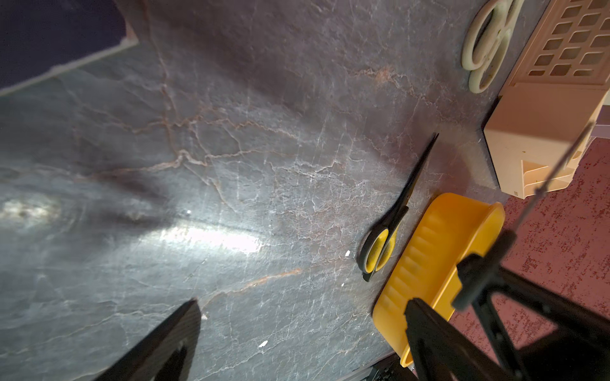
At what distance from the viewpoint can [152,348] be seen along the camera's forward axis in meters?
0.068

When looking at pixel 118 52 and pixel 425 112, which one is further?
pixel 425 112

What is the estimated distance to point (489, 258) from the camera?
0.392 ft

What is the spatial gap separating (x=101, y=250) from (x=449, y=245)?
325 millimetres

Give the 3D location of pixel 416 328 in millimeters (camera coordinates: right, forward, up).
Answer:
(46, 86, -53)

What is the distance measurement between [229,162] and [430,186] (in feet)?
0.892

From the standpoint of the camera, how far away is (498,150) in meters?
0.341

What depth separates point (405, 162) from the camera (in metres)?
0.232

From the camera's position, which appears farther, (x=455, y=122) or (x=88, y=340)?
(x=455, y=122)

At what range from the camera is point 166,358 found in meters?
0.073

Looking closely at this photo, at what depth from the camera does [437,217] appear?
0.950 ft

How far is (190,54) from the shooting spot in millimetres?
95

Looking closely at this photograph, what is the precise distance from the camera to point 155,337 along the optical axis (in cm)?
7.2

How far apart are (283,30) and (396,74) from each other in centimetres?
10.6

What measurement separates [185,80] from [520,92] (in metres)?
0.409

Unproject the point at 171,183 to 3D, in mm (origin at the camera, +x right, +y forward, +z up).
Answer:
(-67, 109, 3)

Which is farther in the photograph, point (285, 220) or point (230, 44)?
point (285, 220)

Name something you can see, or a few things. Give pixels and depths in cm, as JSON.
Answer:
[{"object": "tall tan file organizer", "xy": [545, 131], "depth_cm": 26.5}]
